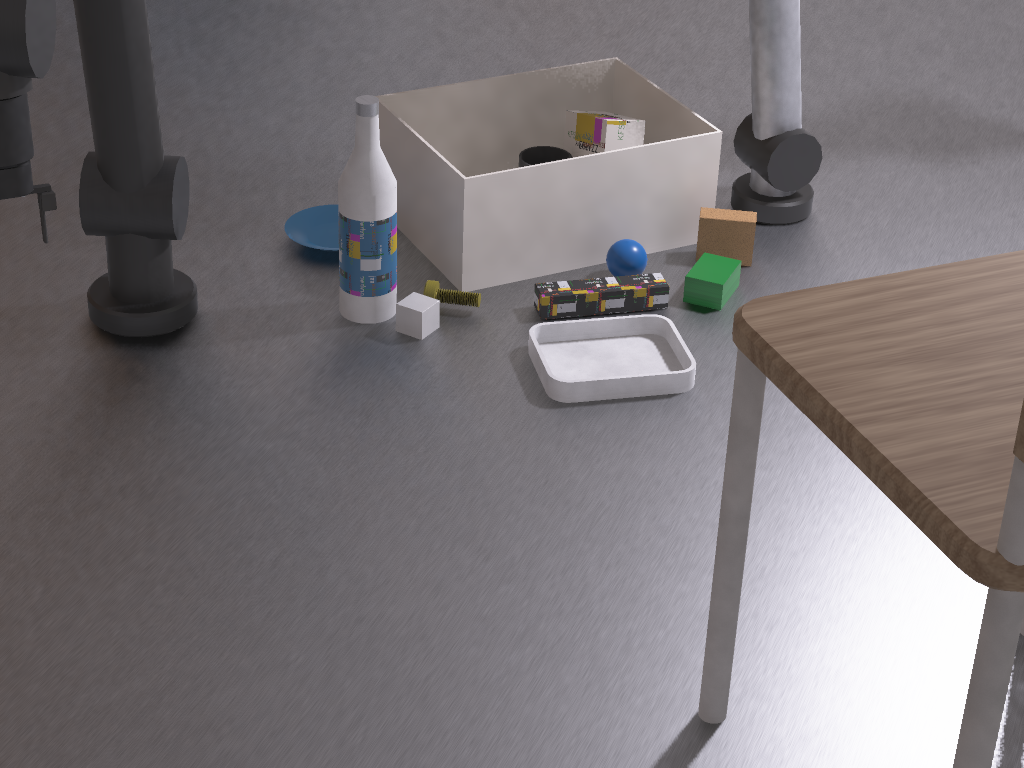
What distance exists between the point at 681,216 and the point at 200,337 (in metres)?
0.71

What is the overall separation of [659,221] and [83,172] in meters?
0.81

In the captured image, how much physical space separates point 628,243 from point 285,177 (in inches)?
22.98

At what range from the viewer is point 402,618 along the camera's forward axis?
203.7 cm

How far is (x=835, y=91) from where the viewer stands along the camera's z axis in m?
3.31

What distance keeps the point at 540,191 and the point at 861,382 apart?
110.7 centimetres

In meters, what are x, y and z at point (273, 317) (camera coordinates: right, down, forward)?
(-0.315, -0.088, 2.575)

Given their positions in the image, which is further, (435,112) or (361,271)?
(435,112)

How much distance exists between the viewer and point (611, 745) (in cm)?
188.0

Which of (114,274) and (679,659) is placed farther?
(114,274)

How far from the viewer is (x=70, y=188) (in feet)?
9.47

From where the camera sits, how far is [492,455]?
230.9 centimetres

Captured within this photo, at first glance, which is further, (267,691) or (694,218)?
(694,218)

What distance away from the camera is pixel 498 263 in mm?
2655

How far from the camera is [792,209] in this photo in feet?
9.35

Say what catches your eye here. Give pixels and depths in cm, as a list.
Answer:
- bottle [367,224]: 249.4 cm
- tray [611,358]: 250.7 cm

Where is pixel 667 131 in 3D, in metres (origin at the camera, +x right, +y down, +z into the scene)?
(0.227, -0.369, 2.851)

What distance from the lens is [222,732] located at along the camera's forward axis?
1877mm
